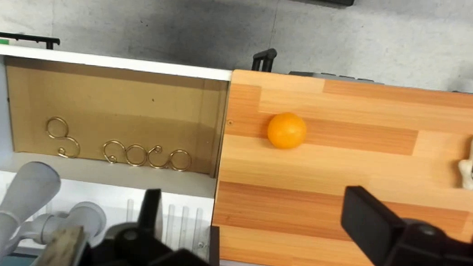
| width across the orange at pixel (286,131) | 0.050 m |
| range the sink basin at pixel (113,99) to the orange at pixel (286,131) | 0.263 m |
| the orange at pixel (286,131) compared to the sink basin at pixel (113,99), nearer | the orange |
